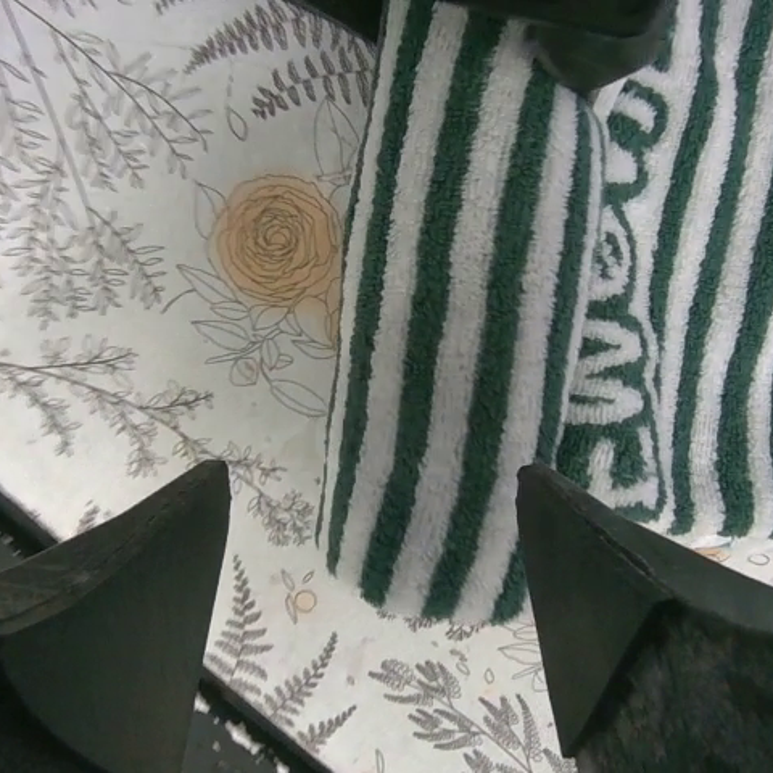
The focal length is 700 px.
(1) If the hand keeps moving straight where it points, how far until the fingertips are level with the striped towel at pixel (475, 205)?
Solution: 4.9 centimeters.
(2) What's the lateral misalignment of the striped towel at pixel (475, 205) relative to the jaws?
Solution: 2.3 centimeters right.
